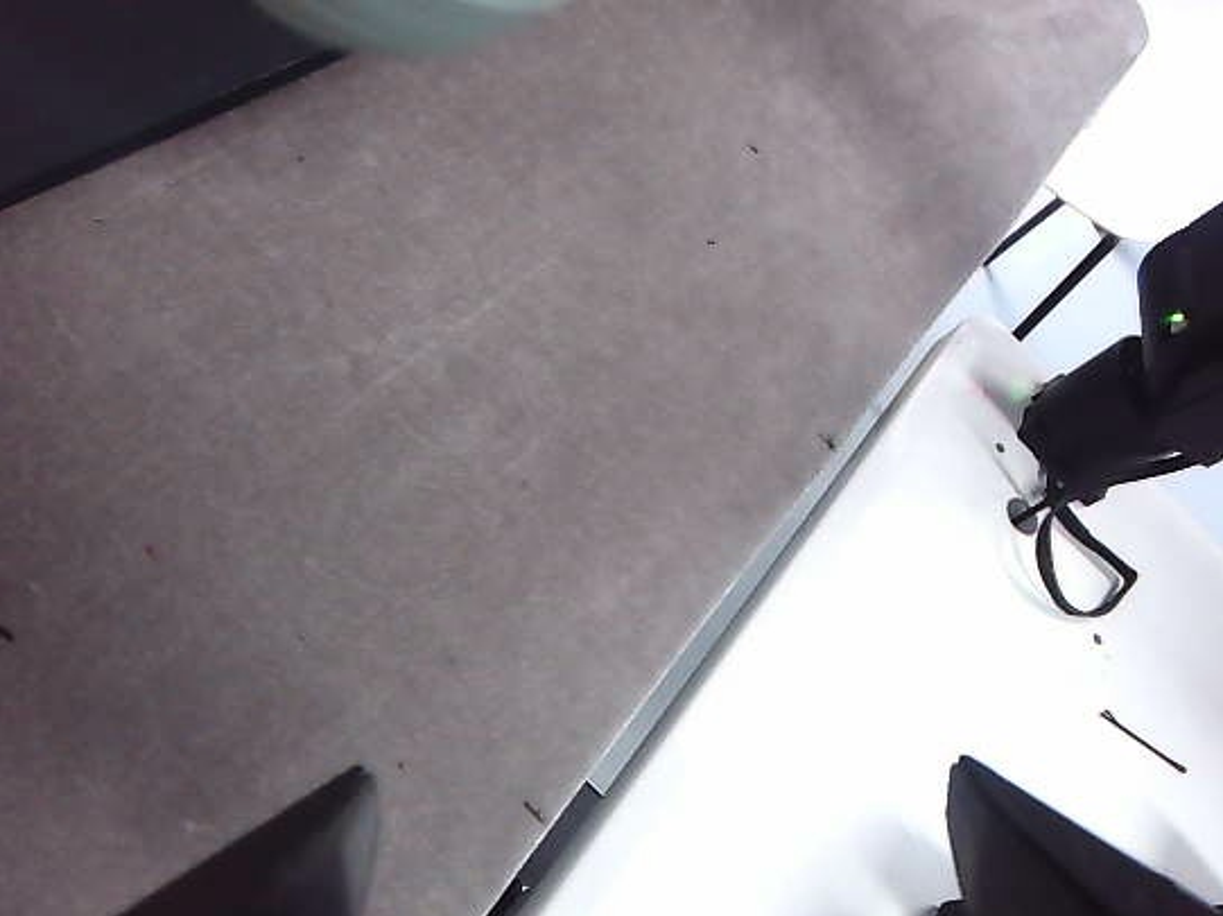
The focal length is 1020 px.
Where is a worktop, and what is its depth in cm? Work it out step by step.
Pixel: (380, 500)
Edges: (104, 168), (697, 621)
Size in pixels = √((697 − 104)² + (621 − 168)²) = 746 px
Real size ≈ 25.2 cm
Depth = focal length × real size ÷ size in pixels = 1020 × 25.2 ÷ 746 = 34.5 cm
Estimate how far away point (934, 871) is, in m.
0.389
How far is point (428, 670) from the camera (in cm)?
32.9
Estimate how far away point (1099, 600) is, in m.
0.499
